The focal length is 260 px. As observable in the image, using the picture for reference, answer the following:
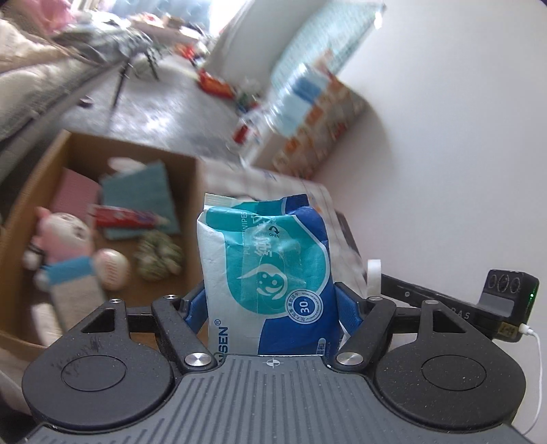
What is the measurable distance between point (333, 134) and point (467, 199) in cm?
66.3

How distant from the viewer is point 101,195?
0.39 meters

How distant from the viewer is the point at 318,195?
32.23 inches

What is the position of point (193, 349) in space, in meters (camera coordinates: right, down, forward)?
(-0.022, 0.034, 0.062)

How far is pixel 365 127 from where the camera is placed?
3.402 feet

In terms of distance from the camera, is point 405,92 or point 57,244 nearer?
point 57,244

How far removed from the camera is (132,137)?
1193mm

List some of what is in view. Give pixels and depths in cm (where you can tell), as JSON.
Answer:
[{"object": "white ball", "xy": [111, 268], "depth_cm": 28.1}, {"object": "open cardboard box", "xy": [41, 191]}, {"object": "red tube", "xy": [127, 217], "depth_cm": 37.5}, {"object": "pink plush toy", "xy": [65, 239], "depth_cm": 24.7}]

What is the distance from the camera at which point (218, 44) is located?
212.2 centimetres

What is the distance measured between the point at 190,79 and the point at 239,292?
2.75 metres

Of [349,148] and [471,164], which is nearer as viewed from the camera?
[471,164]

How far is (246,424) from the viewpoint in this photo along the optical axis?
39mm

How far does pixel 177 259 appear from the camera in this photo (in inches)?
14.67

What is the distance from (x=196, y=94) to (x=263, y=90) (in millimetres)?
693

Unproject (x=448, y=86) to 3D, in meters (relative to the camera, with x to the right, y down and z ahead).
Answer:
(0.634, -0.505, 0.676)

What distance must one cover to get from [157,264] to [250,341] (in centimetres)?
29.8

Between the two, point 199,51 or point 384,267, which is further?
point 199,51

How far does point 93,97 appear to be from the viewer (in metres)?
1.21
